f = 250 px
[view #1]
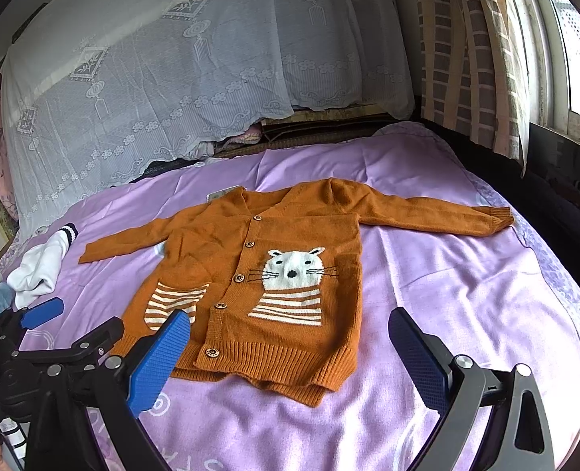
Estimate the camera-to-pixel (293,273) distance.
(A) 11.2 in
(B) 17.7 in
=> (A)
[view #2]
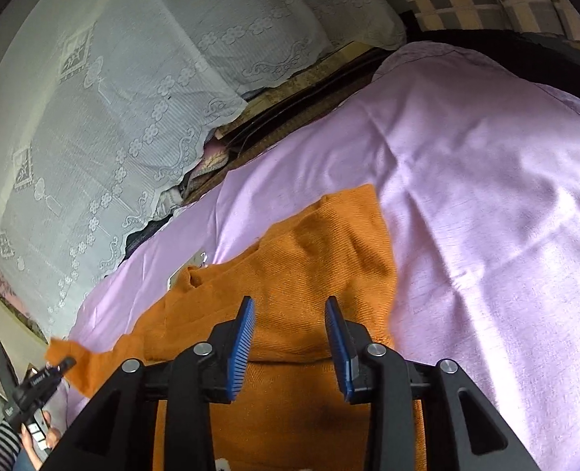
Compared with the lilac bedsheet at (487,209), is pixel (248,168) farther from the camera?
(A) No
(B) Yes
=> (B)
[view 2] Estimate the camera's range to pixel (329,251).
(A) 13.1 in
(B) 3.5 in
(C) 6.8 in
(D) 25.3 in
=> (C)
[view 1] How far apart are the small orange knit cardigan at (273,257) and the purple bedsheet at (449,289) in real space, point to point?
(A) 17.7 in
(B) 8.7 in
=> (B)
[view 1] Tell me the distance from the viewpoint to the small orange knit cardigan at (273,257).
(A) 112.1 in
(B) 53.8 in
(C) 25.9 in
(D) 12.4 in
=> (D)
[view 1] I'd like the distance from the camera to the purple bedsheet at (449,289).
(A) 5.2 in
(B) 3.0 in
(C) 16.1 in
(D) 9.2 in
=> (D)
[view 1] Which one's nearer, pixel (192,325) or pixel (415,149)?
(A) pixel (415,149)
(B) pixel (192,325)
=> (B)
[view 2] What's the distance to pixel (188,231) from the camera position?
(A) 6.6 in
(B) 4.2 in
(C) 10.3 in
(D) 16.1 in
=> (D)
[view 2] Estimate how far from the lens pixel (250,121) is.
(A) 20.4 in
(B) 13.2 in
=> (A)
